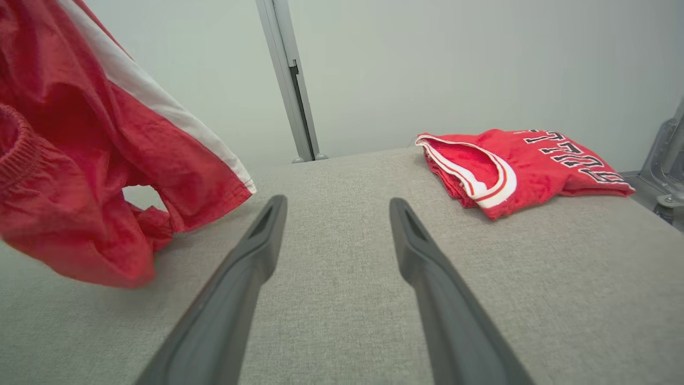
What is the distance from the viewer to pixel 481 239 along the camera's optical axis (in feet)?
0.830

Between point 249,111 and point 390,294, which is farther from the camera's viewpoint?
point 249,111

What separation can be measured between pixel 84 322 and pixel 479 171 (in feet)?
1.486

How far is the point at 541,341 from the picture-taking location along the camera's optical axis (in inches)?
6.83

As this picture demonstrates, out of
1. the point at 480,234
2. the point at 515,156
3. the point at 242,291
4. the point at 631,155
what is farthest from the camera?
the point at 631,155

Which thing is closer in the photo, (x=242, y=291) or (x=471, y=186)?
(x=242, y=291)

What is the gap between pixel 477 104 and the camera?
2.227 ft

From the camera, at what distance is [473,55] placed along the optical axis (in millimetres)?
620

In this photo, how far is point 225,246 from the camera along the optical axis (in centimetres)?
29.4

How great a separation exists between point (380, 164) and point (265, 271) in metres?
0.355

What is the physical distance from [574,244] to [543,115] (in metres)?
0.605

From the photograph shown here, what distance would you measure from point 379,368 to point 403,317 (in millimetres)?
41

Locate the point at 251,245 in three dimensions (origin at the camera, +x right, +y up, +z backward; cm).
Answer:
(-2.8, -1.7, -8.1)

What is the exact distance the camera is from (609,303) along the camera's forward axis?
186mm

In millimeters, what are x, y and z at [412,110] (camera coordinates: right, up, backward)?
(190, 210, -696)

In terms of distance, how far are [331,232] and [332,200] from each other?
0.063m

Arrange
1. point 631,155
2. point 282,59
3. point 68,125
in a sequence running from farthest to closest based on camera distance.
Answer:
point 631,155 > point 282,59 > point 68,125

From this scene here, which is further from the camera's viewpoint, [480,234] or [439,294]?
[480,234]

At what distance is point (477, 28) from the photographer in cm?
59.0

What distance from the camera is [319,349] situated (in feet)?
0.624

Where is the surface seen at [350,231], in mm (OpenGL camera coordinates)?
(10, -46, -286)

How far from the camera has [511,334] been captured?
0.591 feet

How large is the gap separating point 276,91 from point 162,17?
30.8cm
